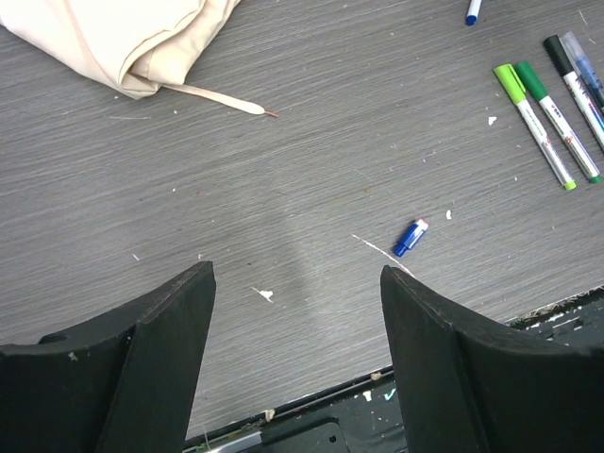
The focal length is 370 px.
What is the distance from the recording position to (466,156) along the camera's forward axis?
1.184 feet

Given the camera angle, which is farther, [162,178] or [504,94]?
[504,94]

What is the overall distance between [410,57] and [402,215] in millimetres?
158

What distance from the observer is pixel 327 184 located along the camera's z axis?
348mm

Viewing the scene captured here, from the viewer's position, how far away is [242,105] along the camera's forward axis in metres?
0.35

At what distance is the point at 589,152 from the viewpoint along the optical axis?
371 mm

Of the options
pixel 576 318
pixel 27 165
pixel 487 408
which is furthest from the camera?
pixel 576 318

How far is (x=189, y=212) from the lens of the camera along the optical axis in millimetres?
337

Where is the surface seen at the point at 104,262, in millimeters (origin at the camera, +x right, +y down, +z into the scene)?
(-177, 31, 328)

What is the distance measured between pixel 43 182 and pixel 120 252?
0.306 feet

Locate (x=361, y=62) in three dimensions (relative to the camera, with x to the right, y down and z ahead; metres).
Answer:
(0.059, -0.162, 0.359)

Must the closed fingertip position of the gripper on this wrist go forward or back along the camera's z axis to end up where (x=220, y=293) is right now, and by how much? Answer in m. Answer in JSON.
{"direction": "forward", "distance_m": 0.185}

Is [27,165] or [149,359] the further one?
[27,165]

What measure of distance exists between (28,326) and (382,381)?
0.32 metres

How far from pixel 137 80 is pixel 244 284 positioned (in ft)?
0.65

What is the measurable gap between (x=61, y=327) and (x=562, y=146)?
506 mm

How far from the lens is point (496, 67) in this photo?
1.195ft

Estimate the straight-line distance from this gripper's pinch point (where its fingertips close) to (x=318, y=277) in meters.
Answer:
0.20

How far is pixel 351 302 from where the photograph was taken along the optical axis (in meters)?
0.34

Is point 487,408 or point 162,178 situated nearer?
point 487,408

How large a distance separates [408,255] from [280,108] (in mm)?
184

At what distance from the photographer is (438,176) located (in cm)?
35.7

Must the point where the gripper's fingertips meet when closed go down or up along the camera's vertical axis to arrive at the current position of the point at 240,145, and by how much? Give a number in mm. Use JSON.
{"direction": "up", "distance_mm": 94}

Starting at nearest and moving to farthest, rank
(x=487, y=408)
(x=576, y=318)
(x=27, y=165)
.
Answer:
1. (x=487, y=408)
2. (x=27, y=165)
3. (x=576, y=318)

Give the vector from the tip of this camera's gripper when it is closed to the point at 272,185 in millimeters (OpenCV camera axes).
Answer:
(-25, -57, 195)

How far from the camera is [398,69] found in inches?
14.25

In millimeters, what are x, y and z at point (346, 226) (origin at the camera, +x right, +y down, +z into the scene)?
(42, -2, 347)
